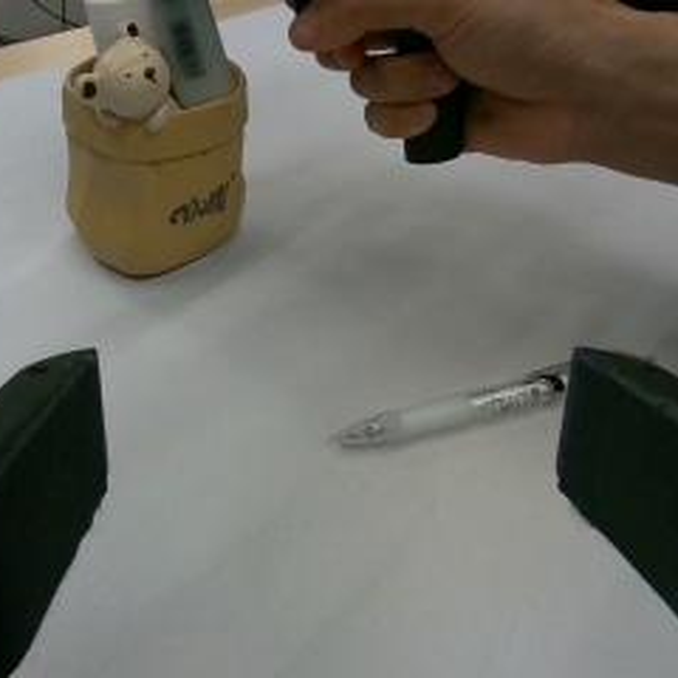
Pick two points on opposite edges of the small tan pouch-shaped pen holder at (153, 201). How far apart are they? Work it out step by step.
Actual size ≈ 7.4 cm
Opposite edges: (70, 167), (242, 170)
Apparent size = √((242 - 70)² + (170 - 167)²) = 172 px
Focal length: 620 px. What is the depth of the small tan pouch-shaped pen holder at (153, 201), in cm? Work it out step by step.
Distance = focal length × actual size / apparent size = 620 × 7.4 / 172 = 26.7 cm
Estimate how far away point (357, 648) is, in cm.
18.1
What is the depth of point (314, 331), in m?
0.271
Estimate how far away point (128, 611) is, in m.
0.182
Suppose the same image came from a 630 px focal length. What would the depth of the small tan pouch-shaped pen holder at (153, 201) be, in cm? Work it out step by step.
Distance = focal length × actual size / apparent size = 630 × 7.4 / 172 = 27.1 cm
